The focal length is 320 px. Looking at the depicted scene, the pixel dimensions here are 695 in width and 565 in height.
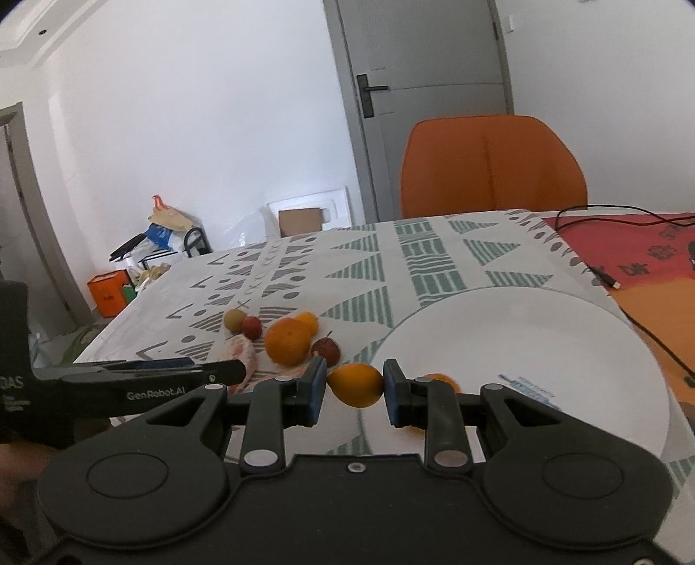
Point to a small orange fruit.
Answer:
(355, 385)

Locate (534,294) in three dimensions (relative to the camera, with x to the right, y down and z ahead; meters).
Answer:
(0.149, 0.006, 0.244)

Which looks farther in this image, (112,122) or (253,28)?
(112,122)

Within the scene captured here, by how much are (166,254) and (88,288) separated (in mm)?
1167

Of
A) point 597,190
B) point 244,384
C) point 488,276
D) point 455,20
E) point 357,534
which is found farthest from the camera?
point 455,20

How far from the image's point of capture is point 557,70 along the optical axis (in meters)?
0.866

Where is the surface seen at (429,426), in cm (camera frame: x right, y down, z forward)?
(1.7, 3.3, 7.0)

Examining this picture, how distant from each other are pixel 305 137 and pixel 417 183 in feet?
3.684

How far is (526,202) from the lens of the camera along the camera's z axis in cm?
70.7

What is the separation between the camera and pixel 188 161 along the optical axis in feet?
5.386

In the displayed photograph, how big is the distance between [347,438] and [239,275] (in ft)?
1.110

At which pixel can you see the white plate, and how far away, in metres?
[543, 330], 0.230 metres

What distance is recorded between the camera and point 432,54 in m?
1.303

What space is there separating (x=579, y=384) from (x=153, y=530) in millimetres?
250

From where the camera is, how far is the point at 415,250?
422mm

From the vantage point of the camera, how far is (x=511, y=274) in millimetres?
337

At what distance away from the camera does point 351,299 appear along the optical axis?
35.0 cm

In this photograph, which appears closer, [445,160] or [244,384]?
[244,384]

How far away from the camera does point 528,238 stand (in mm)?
399
